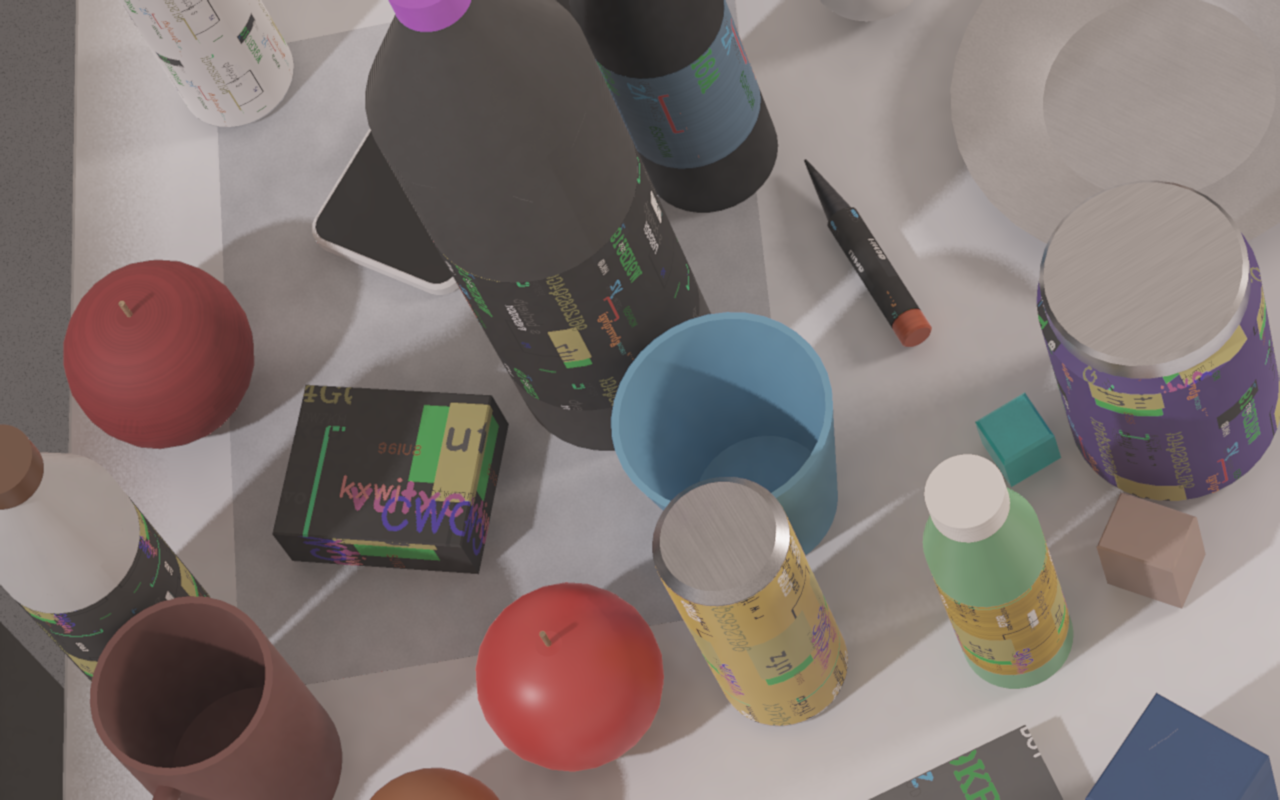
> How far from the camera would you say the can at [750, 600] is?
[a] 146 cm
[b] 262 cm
a
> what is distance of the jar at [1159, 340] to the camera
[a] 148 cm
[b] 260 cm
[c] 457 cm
a
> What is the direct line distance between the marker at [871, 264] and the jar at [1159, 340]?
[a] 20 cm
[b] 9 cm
a
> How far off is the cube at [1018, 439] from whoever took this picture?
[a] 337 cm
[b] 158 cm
b
